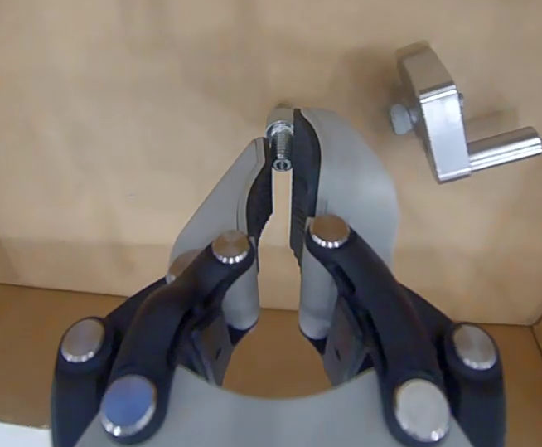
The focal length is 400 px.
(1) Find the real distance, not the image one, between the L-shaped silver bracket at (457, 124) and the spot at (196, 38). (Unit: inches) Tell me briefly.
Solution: Around 3.2 inches, point to point.
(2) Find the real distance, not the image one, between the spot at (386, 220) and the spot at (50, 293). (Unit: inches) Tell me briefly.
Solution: Close to 7.2 inches.
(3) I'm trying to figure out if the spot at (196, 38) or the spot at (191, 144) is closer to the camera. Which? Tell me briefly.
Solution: That would be the spot at (196, 38).
